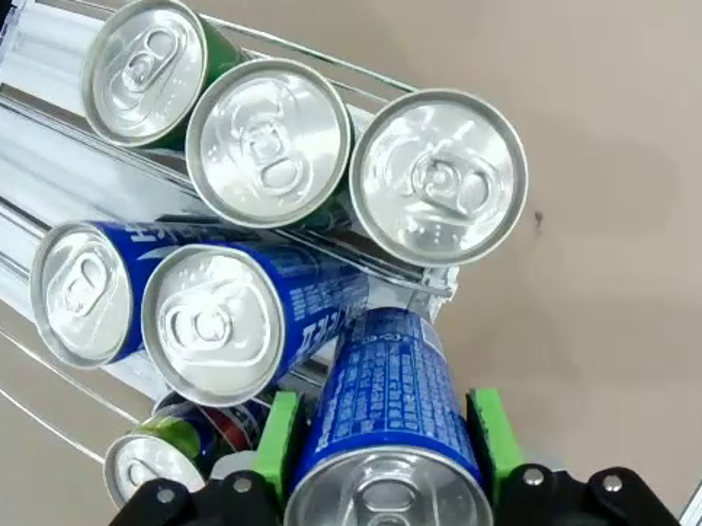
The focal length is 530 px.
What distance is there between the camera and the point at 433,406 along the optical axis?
0.431 ft

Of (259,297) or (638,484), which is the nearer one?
(638,484)

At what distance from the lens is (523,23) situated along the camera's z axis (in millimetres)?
274

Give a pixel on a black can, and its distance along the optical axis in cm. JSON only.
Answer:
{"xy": [154, 465], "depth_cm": 19.3}

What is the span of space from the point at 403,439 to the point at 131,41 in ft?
0.500

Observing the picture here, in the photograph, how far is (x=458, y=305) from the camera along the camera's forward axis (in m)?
0.294

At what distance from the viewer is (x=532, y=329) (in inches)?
11.42

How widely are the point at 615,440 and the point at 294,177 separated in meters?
0.266

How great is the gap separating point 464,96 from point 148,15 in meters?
0.111

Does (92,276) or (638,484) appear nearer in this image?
(638,484)

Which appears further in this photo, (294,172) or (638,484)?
(294,172)

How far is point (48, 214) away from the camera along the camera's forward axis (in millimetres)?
320

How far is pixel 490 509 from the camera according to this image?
107 mm

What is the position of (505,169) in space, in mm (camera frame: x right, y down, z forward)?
(45, -28, 148)

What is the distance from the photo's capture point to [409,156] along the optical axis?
15.0 centimetres

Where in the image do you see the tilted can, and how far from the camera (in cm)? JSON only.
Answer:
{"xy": [387, 481], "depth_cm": 10.8}

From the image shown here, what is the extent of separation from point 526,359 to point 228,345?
0.195 m

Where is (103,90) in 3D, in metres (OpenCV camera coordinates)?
(-0.087, -0.059, 0.163)

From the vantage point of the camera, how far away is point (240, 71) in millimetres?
154
